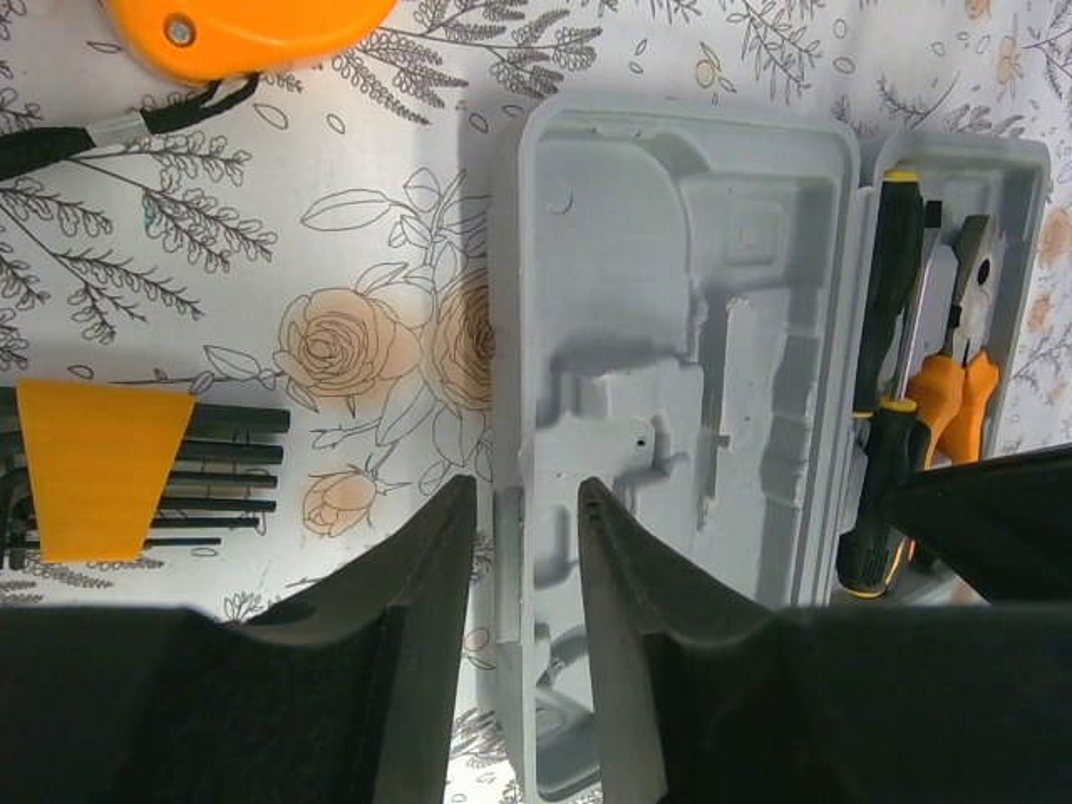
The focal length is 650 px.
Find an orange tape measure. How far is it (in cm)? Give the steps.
Pixel: (195, 41)
Endpoints: (128, 41), (359, 41)
Apparent size = 359 − 128 = 231 px
True size ≈ 3.8 cm
Depth = focal length × true size ÷ apparent size = 650 × 3.8 ÷ 231 = 10.7 cm
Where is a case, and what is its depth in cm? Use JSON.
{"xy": [679, 250], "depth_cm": 19.0}
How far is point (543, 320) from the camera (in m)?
0.174
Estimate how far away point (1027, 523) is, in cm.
20.6
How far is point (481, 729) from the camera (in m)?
0.206
